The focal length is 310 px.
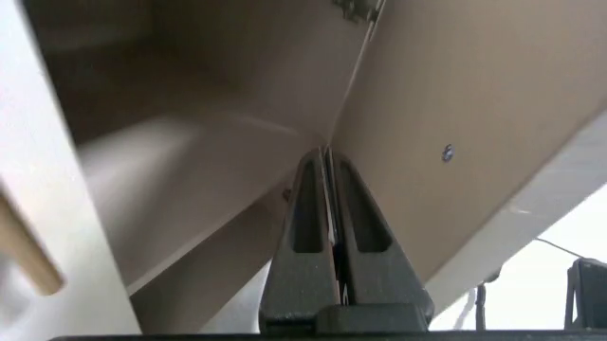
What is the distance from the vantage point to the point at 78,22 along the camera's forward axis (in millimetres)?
604

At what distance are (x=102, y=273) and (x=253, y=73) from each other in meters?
0.42

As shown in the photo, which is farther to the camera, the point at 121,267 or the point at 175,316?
the point at 175,316

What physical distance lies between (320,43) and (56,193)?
0.40 m

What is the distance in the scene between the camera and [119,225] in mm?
344

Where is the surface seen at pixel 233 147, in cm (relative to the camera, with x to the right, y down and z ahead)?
(-10.7, -4.3, 48.9)

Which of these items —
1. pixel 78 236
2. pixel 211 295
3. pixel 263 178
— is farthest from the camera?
pixel 211 295

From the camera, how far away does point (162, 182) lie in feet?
1.33

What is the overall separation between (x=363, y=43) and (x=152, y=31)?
50.9cm

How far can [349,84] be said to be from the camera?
463 mm

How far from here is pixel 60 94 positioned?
0.50 m

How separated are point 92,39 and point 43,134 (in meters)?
0.64

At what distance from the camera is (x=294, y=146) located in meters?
0.52

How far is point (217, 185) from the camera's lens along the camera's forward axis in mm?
425

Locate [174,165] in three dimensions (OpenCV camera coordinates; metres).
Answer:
(-0.178, -0.013, 0.434)

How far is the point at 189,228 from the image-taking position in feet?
1.20

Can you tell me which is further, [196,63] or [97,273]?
[196,63]

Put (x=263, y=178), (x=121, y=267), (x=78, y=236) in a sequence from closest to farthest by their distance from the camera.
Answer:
(x=78, y=236), (x=121, y=267), (x=263, y=178)

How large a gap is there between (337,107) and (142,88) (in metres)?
0.35

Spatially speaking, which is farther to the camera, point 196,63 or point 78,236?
point 196,63

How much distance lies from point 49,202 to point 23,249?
26 mm

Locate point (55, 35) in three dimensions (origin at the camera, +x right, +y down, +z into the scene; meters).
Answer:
(-0.470, -0.266, 0.589)

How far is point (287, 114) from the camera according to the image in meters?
0.57
